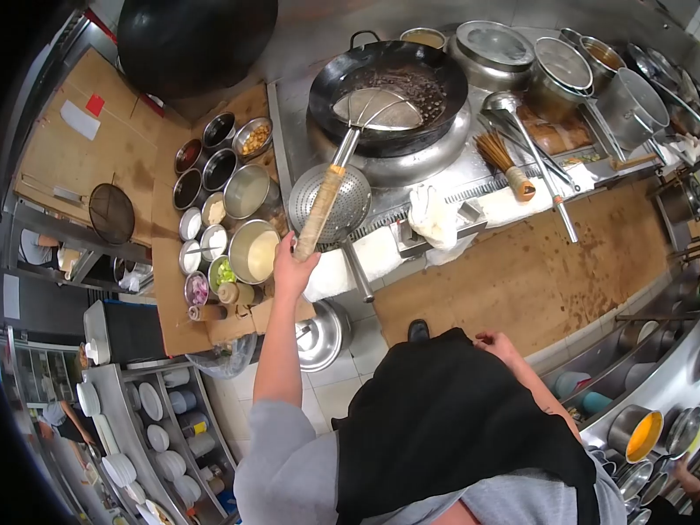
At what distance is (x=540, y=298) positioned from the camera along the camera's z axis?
117.3cm

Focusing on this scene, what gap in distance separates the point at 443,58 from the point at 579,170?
553mm

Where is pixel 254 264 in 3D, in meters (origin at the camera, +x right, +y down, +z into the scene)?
(-0.290, 0.008, 0.781)

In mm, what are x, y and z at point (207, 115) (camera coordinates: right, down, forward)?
(-694, -662, 984)

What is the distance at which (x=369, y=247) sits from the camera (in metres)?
0.690

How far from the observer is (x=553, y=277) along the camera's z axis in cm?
119.4

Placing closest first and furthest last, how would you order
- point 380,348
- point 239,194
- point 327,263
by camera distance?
point 327,263 < point 239,194 < point 380,348

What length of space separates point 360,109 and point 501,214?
46.4 centimetres

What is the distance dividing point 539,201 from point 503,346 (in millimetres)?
433

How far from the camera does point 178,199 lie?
32.76 inches

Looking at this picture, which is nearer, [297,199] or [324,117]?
[324,117]

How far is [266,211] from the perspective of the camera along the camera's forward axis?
2.598 feet

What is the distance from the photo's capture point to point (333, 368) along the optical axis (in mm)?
1419

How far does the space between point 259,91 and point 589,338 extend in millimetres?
2159

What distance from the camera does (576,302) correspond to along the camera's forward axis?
3.700 feet

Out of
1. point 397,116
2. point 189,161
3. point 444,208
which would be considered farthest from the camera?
point 189,161

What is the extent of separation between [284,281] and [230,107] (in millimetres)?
922

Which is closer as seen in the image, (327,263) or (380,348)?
(327,263)

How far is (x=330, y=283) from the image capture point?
2.302 ft

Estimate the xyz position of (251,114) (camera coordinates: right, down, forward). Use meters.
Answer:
(-0.422, -0.586, 0.921)

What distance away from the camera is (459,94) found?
56.0 centimetres

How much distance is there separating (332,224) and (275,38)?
0.893m
